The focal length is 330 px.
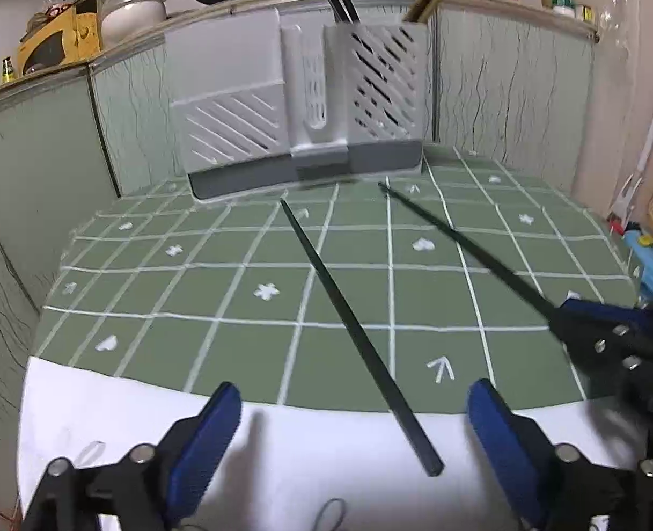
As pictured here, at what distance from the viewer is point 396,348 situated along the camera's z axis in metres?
0.16

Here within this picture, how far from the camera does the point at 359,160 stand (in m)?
0.32

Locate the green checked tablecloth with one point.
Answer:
(224, 288)

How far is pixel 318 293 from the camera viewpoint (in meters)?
0.19

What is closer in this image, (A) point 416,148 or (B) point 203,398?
(B) point 203,398

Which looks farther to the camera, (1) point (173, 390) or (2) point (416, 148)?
(2) point (416, 148)

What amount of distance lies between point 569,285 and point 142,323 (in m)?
0.28

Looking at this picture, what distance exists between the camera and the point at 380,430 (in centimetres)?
12.1

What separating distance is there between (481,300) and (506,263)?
0.05 metres

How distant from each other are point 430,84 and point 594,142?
18.56 inches

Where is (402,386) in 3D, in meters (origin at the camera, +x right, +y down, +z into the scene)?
(0.034, 0.054, 0.138)

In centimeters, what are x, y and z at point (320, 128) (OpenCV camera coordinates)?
(-0.8, -13.0, 29.4)

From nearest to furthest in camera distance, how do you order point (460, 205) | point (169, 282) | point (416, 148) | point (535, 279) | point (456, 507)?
point (456, 507), point (535, 279), point (169, 282), point (460, 205), point (416, 148)

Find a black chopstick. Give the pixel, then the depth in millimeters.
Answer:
(353, 326), 169 millimeters

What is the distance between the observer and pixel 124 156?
0.80 meters

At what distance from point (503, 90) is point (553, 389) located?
2.503ft

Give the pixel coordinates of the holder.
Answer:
[299,111]

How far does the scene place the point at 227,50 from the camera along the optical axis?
0.25 m

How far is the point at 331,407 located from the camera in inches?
5.20

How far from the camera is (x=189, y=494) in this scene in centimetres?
6.3
